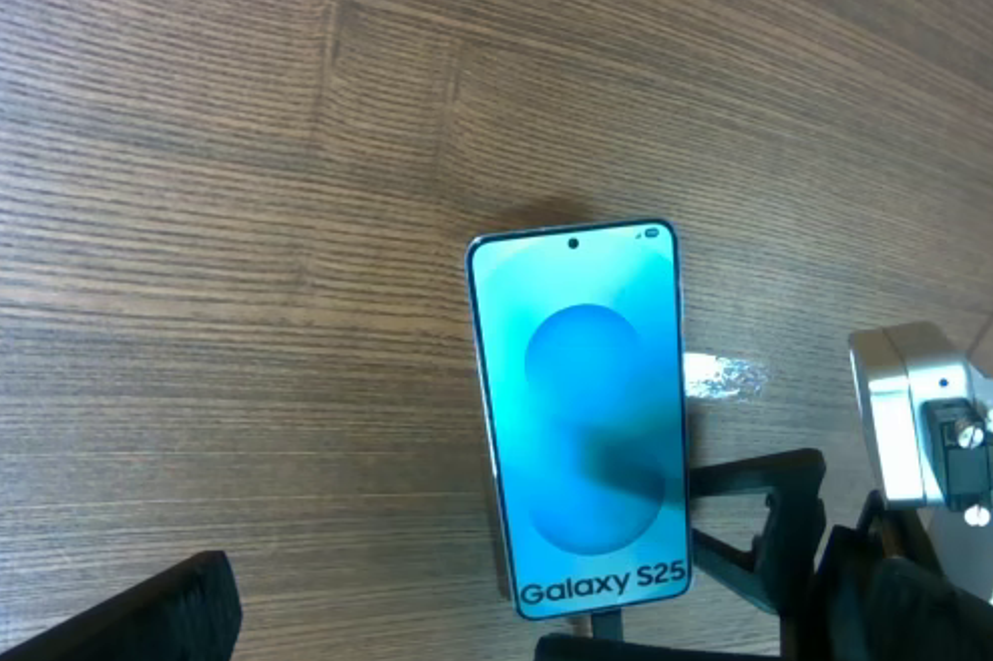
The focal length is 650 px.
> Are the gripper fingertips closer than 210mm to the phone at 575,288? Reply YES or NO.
YES
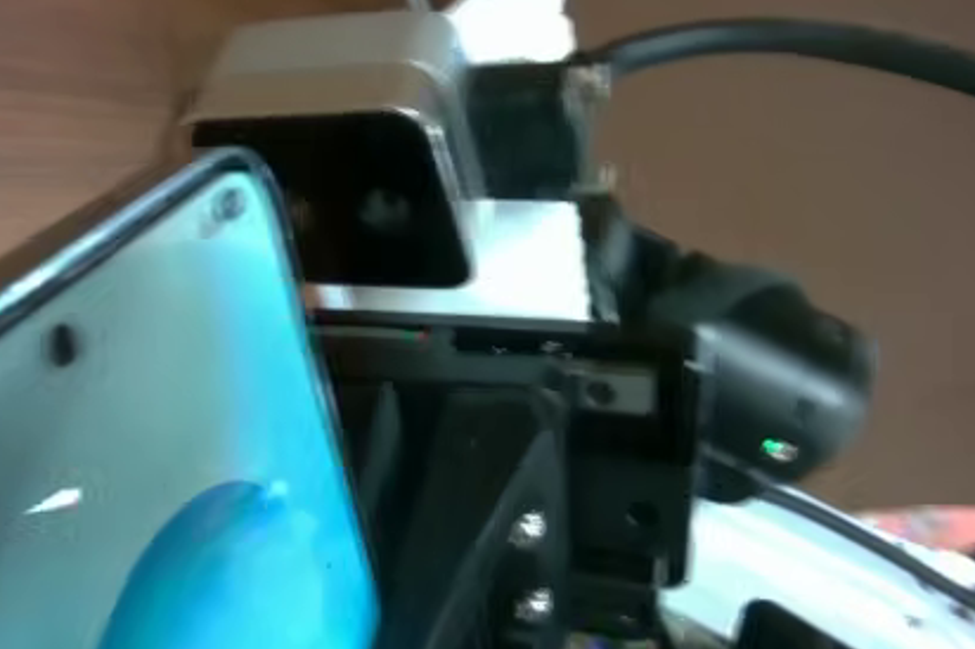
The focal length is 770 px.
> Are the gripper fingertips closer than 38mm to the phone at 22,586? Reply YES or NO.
NO
